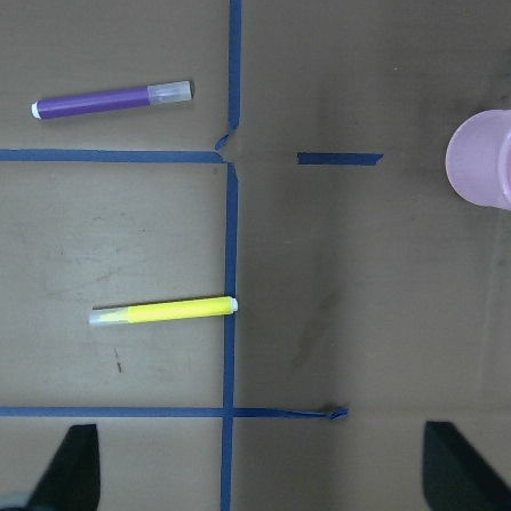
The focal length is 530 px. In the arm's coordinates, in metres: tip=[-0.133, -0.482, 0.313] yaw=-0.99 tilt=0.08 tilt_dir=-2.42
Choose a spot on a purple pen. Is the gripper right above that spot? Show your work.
Purple pen: at (142, 96)
Spot straight below the gripper: (232, 239)
Error right in the image ~ -0.074 m
Error up in the image ~ 0.124 m
Image right, in the arm's axes = (cos(yaw), sin(yaw)) = (cos(-0.99), sin(-0.99)) = (0.549, -0.836)
Image up, in the arm's axes = (-sin(yaw), cos(yaw)) = (0.836, 0.549)
Move = error right * image right + error up * image up = -0.074 * (0.549, -0.836) + 0.124 * (0.836, 0.549) = (0.063, 0.130) m
Goal = tip + move = (-0.133, -0.482) + (0.063, 0.130) = (-0.070, -0.352) m
Distance to move = sqrt(0.063**2 + 0.130**2) = 0.144 m
Lined up (within 0.02 m)? 0.144 >= 0.02, so no
